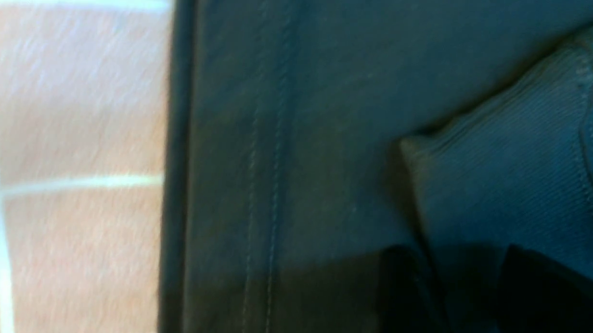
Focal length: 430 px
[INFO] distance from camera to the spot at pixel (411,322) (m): 0.08
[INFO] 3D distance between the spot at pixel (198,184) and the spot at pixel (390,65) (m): 0.06
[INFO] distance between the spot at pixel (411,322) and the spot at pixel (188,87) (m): 0.07
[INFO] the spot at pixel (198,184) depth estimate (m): 0.10
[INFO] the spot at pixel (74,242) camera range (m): 0.10
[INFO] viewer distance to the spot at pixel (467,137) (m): 0.11
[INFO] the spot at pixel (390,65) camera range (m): 0.11
